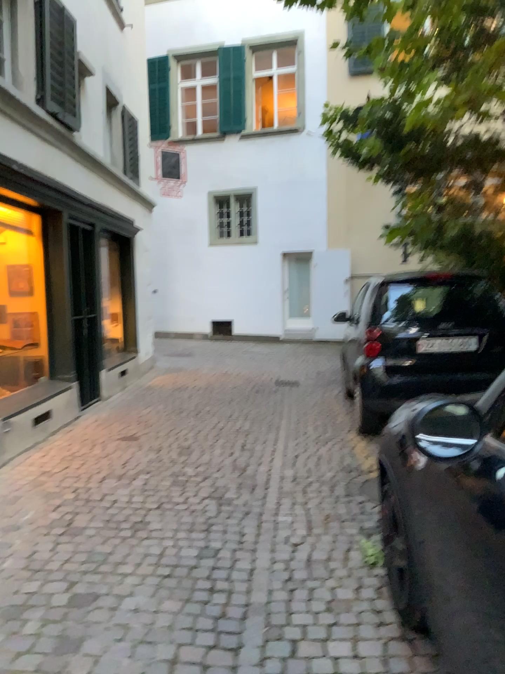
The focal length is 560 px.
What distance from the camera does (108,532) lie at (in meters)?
3.10

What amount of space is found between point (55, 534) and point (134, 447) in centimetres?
164

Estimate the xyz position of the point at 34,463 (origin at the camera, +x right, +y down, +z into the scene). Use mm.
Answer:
(-1639, 1009, 4223)

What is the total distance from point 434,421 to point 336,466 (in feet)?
9.50

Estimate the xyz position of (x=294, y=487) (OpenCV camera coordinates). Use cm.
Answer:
(29, 107, 380)

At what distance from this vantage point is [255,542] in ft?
9.78

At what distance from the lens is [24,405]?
4707mm

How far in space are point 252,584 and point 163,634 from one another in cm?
50

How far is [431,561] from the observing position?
186 centimetres

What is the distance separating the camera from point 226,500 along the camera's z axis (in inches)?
140

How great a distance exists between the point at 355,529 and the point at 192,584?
1002 millimetres

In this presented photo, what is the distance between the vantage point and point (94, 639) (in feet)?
7.13

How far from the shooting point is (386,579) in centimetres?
253

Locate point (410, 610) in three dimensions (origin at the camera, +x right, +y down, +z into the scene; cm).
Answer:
(65, 115, 229)

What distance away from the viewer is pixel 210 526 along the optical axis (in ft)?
10.4

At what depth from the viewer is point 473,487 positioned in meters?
1.38
